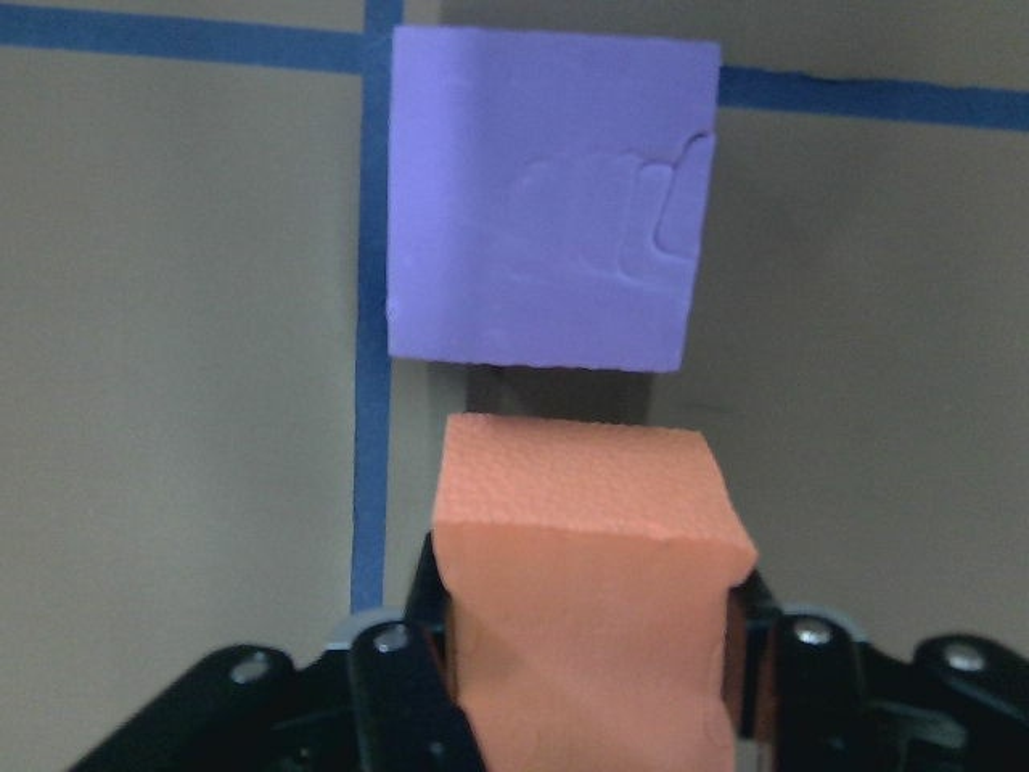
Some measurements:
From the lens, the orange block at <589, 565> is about 13.5 centimeters away.
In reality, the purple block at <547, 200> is 6.1 centimeters wide.
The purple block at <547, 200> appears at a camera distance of 14.3 centimeters.
